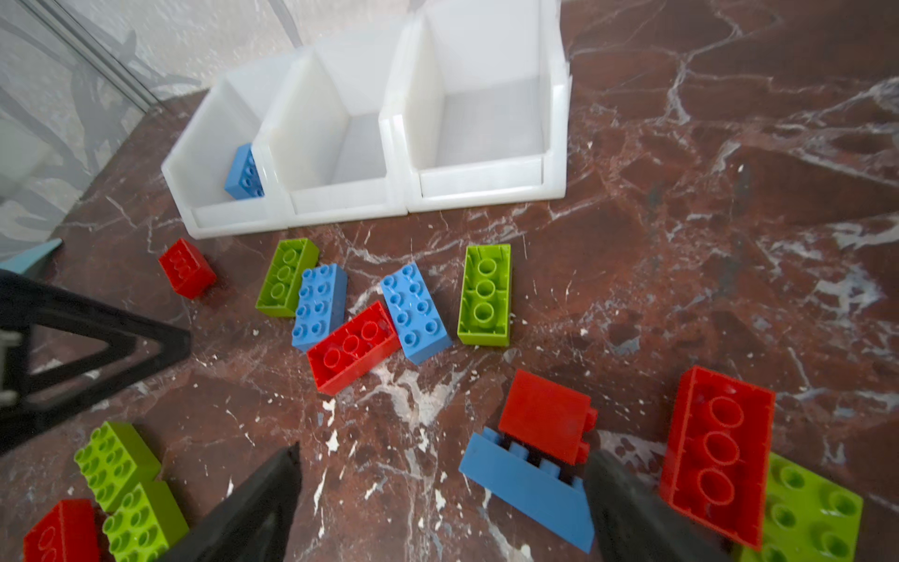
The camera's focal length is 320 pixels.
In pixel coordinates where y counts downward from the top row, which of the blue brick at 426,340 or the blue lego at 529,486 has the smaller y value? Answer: The blue brick.
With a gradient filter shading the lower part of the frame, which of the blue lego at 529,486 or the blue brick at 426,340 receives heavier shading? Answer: The blue lego.
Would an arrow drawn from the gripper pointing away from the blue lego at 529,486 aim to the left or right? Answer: Left.
